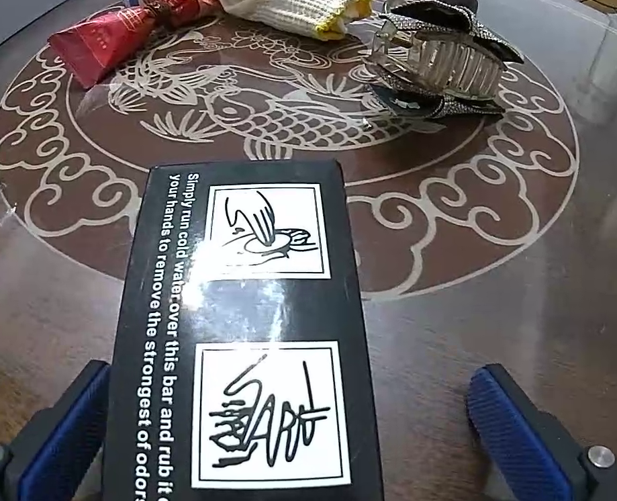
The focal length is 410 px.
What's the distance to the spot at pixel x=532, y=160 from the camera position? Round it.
18 centimetres
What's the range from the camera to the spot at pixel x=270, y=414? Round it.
8 centimetres
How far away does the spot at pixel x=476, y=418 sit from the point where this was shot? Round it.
10 centimetres
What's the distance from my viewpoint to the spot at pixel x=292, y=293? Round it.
10 centimetres
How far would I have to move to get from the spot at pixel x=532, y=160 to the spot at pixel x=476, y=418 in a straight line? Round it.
13 centimetres
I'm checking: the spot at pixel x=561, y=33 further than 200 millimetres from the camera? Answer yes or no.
Yes
